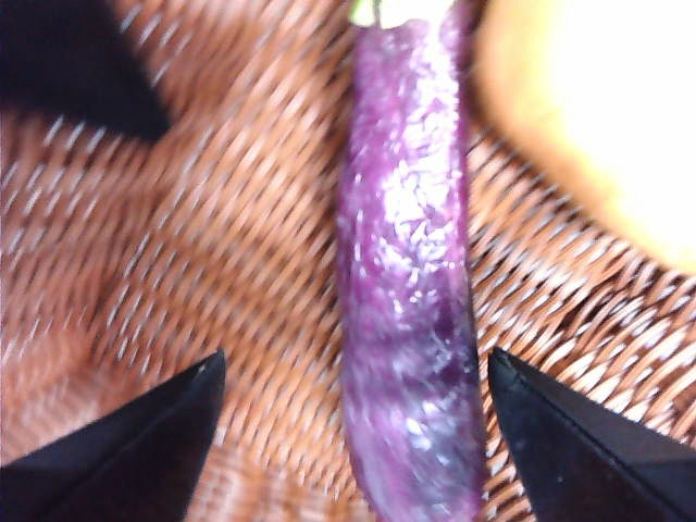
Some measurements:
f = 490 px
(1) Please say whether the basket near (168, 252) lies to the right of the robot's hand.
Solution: No
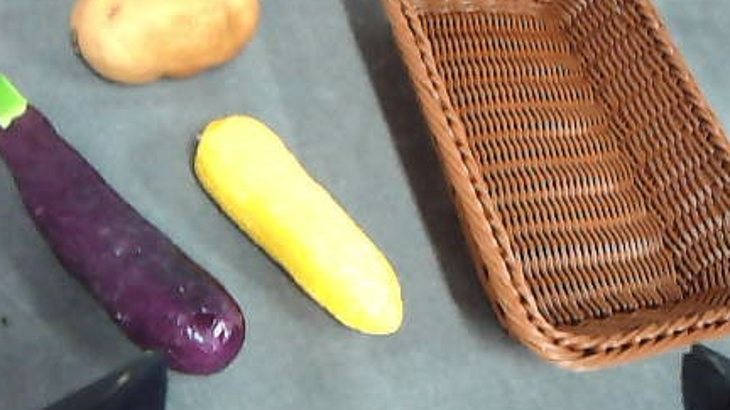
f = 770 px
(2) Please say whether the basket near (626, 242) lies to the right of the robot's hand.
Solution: Yes
